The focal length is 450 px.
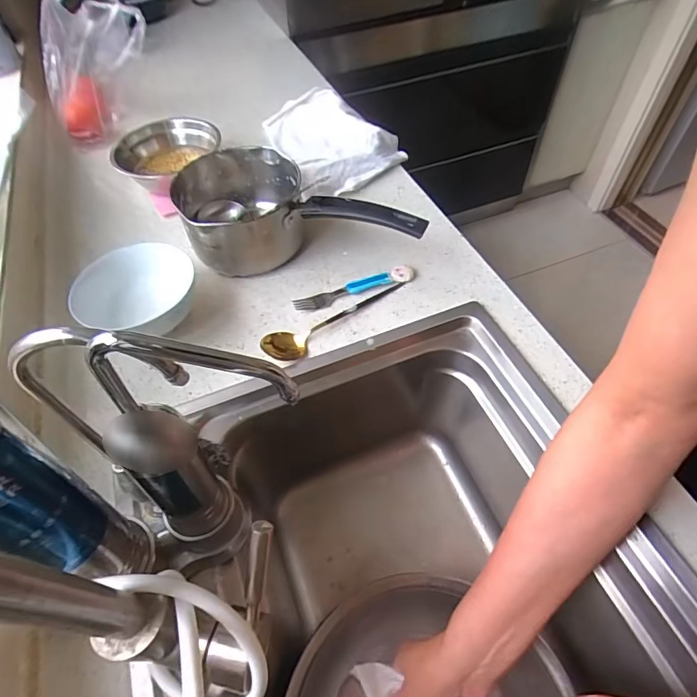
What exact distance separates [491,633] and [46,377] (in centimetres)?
50.4

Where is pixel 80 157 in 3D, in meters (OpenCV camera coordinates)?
(-0.483, -0.344, 0.810)

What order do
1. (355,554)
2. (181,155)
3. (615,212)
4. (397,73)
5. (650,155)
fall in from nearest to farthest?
(355,554)
(181,155)
(397,73)
(650,155)
(615,212)

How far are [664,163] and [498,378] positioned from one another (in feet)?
5.825

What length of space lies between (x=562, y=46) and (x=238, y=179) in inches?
66.95

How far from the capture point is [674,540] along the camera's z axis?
385mm

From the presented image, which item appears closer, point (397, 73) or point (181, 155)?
point (181, 155)

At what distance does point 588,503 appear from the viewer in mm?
336

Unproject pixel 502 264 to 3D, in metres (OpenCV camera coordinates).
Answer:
(0.611, -0.333, 1.785)

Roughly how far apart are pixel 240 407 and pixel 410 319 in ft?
0.721

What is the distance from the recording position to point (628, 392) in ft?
1.027

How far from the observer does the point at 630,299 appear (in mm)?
1724

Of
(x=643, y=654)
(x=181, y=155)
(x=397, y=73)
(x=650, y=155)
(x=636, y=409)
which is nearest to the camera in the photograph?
(x=636, y=409)

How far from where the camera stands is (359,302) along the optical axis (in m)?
0.554

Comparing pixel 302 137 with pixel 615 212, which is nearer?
pixel 302 137

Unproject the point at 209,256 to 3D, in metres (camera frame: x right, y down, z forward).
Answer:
(-0.175, -0.116, 0.566)

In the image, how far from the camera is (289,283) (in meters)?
0.584

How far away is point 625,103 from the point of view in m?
1.587

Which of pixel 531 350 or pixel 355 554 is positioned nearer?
pixel 531 350

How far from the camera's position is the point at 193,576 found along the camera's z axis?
38.0 cm

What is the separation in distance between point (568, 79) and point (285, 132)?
1.365 m

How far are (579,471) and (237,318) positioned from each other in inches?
15.69

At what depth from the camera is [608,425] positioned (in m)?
0.332
